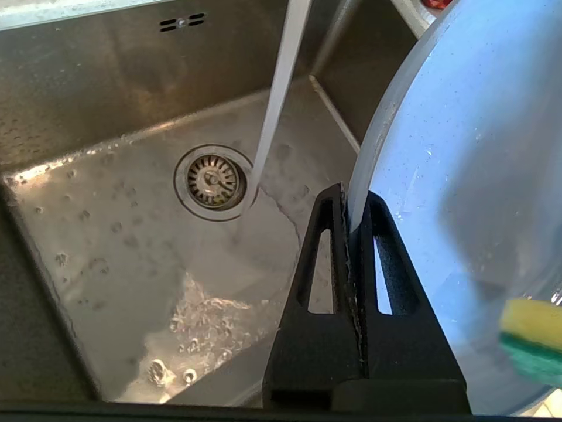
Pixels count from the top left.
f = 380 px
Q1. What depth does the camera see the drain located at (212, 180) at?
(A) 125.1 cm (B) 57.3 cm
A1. (B) 57.3 cm

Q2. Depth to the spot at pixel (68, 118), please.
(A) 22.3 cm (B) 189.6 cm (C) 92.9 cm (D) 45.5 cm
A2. (D) 45.5 cm

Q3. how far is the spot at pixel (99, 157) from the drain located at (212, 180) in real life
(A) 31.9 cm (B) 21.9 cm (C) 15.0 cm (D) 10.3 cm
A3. (C) 15.0 cm

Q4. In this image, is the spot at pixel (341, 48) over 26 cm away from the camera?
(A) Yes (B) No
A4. (A) Yes

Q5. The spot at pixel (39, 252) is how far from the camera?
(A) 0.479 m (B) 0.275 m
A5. (A) 0.479 m

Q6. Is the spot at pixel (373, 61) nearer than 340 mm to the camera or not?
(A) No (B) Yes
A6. (A) No

